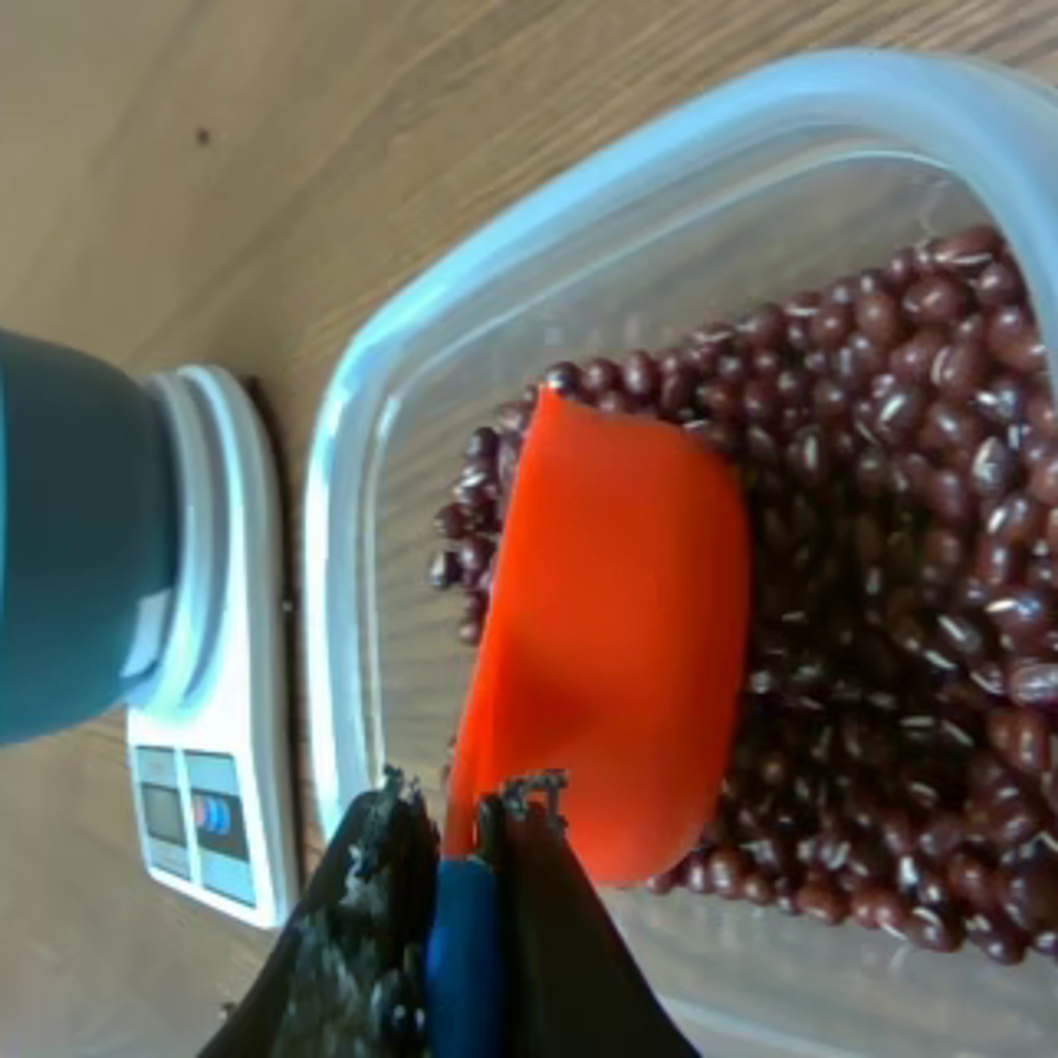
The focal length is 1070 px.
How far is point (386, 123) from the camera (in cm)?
36.0
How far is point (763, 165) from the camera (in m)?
0.125
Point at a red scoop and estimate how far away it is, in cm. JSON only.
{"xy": [606, 681], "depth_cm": 11.6}
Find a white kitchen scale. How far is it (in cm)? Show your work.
Pixel: (205, 675)
Endpoints: (192, 369), (218, 908)
Size in pixels = √((218 − 192)² + (908 − 369)²) = 540 px
Actual size ≈ 21.2 cm
Depth = focal length × actual size ÷ size in pixels = 1070 × 21.2 ÷ 540 = 42.0 cm
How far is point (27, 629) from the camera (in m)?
0.354
